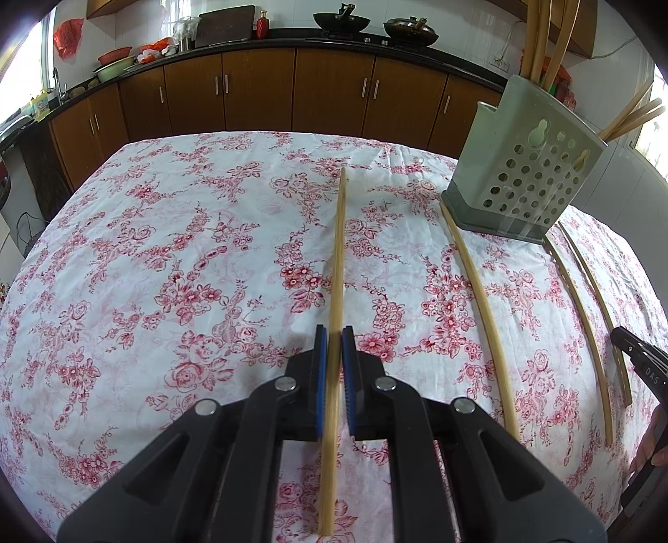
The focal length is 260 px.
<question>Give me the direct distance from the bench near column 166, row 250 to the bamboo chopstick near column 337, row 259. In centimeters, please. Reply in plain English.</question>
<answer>The distance from the bench near column 166, row 250 to the bamboo chopstick near column 337, row 259 is 12 cm.</answer>
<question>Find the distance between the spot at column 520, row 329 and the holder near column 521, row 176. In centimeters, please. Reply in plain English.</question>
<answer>The vector from the spot at column 520, row 329 to the holder near column 521, row 176 has a length of 12 cm.</answer>
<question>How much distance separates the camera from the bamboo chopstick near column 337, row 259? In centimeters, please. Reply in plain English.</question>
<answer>The bamboo chopstick near column 337, row 259 sits 16 cm from the camera.</answer>
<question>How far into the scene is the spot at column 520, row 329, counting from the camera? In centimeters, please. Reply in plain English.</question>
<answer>The camera sees the spot at column 520, row 329 at a depth of 14 cm.</answer>
